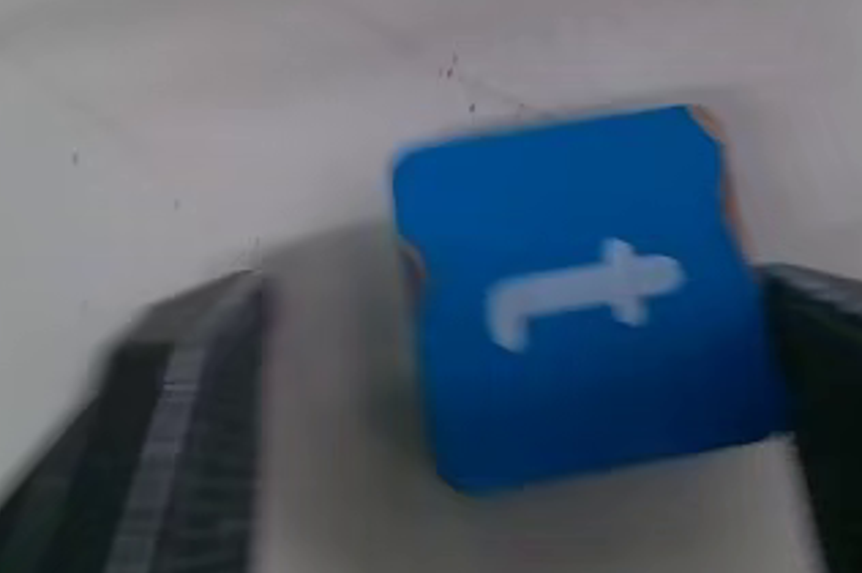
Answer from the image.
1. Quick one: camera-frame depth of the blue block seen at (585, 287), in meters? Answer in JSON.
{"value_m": 0.096}
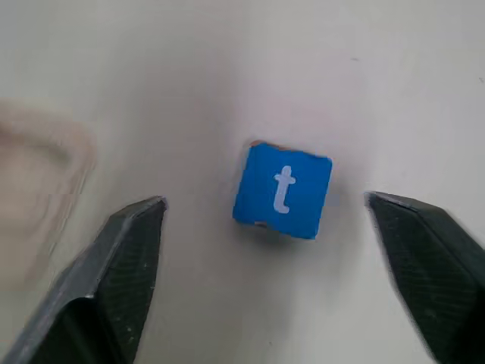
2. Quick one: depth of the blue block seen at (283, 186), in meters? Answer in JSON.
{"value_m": 0.104}
